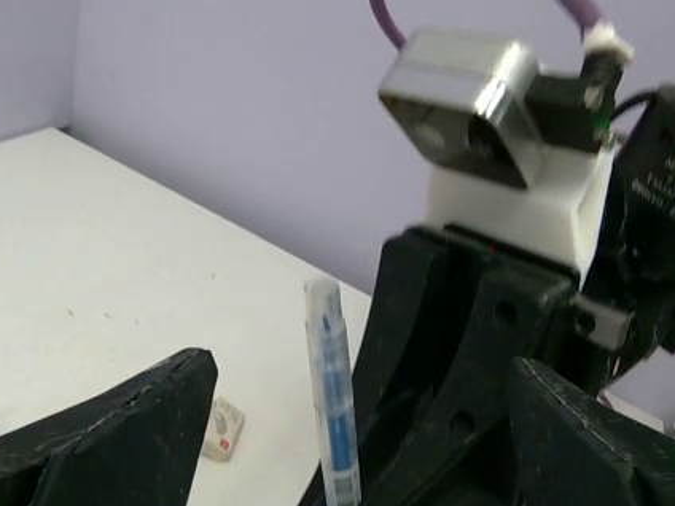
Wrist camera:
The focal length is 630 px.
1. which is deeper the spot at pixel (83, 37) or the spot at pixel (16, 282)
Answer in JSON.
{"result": "spot at pixel (83, 37)"}
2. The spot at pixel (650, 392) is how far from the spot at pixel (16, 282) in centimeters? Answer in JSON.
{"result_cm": 78.7}
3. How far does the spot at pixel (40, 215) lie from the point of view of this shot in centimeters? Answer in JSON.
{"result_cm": 78.1}
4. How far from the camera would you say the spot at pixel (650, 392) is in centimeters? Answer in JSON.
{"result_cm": 80.6}
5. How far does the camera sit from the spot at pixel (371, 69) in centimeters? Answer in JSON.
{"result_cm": 77.4}
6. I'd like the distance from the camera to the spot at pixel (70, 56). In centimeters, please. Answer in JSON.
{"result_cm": 93.2}
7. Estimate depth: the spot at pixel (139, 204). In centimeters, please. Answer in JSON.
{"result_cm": 86.6}
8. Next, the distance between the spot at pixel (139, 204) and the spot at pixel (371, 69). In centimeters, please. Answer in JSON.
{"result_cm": 35.8}
